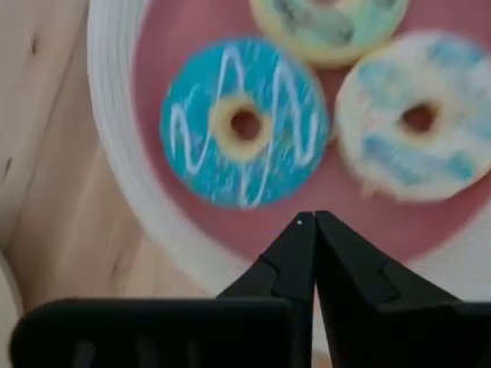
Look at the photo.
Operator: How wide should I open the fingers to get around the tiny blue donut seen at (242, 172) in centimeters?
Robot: 8.0 cm
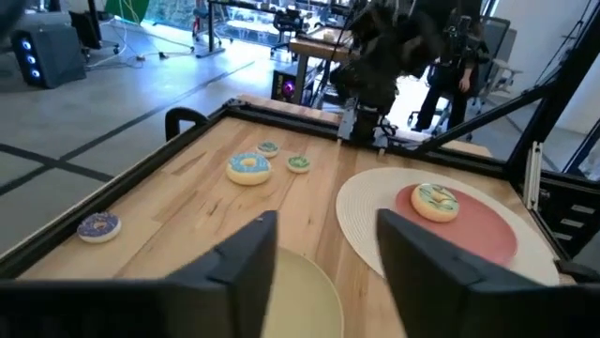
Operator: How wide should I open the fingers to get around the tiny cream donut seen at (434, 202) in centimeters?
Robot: 7.9 cm
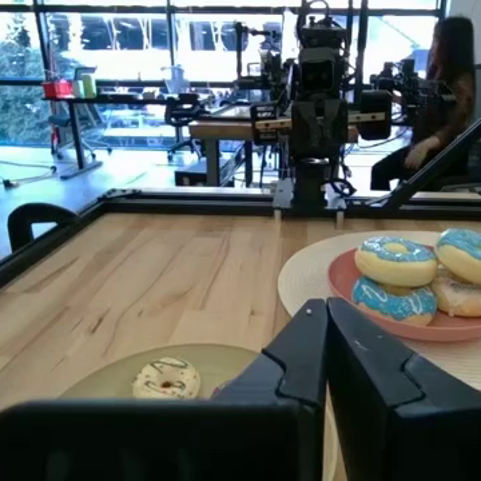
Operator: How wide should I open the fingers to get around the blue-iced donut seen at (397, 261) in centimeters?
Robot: 7.9 cm
